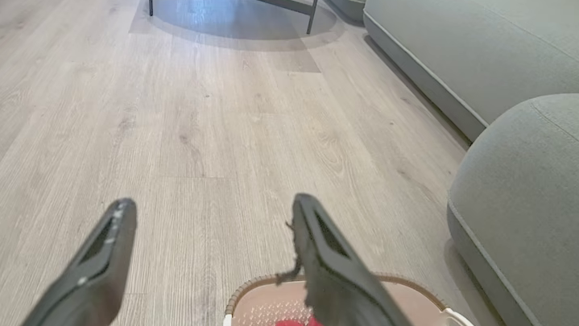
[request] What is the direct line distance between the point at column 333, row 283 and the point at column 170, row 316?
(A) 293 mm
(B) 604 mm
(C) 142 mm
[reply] (B)
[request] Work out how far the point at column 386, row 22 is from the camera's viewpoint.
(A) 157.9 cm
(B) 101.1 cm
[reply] (A)
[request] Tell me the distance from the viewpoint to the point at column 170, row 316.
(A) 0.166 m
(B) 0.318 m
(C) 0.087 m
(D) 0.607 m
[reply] (D)
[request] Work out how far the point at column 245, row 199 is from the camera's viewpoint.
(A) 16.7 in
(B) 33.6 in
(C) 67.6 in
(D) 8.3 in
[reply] (B)
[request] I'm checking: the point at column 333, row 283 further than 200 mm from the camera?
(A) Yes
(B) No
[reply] (B)
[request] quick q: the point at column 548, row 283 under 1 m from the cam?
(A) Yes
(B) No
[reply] (A)
